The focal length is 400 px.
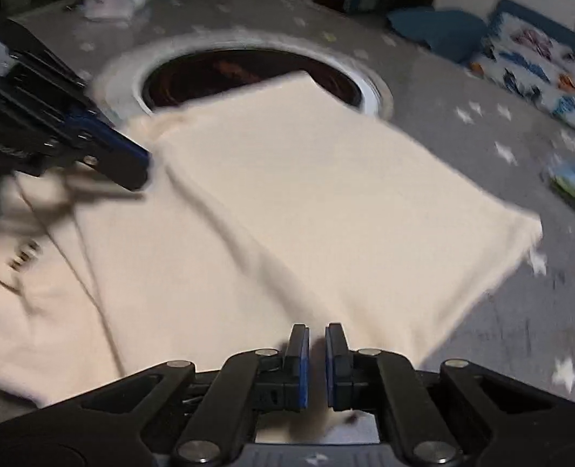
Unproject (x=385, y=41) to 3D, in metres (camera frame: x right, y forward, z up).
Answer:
(0.153, 0.582, 0.311)

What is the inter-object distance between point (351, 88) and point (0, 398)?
1.411ft

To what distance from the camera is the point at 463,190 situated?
295 millimetres

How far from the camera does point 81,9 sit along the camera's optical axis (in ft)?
1.991

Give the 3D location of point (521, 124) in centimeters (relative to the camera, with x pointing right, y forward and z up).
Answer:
(29.8, 43.9, 14.1)

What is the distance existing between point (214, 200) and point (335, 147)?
13.0 centimetres

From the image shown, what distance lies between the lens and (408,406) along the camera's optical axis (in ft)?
0.220

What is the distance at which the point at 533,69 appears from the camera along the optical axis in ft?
4.663

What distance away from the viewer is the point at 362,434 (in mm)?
153

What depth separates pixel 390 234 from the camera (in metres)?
0.253

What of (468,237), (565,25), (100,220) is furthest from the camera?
(565,25)

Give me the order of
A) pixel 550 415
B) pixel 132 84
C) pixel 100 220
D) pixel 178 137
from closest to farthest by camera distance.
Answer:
pixel 550 415 < pixel 100 220 < pixel 178 137 < pixel 132 84

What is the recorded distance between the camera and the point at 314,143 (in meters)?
0.322

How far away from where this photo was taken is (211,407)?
0.071m

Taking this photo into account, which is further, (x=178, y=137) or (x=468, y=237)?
(x=178, y=137)

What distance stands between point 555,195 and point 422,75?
0.834ft

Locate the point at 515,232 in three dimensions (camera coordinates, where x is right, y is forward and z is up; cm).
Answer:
(16.4, 25.8, 0.1)

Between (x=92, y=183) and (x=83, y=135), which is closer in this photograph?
(x=83, y=135)

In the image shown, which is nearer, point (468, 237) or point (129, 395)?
point (129, 395)

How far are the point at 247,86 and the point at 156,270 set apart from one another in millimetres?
272

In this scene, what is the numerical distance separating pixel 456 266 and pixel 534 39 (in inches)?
72.16

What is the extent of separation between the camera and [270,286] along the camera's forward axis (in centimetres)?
19.7

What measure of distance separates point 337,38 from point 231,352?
52.8cm
